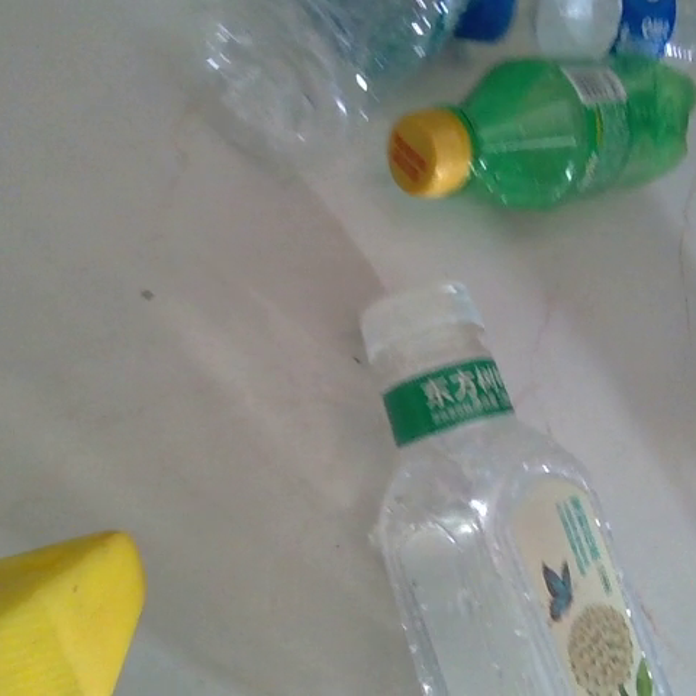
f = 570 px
in gripper-cam coordinates, is the blue label at (648, 21) an up move or a down move?
Options: up | down
Answer:
up
in gripper-cam coordinates, is the blue-capped bottle at (583, 29) an up move or a down move?
Options: up | down
Answer:
up
Horizontal alignment with the blue-capped bottle at (583, 29) requires moving which way, left or right?
Options: right | left
Answer:
right
Where's the blue label at (648, 21) relative to the claw, left or right?
Options: right | left
Answer:
right
What distance separates the blue-capped bottle at (583, 29) from the camera?
Options: 46.3 cm | 79.3 cm | 15.8 cm | 27.1 cm
Answer:
27.1 cm
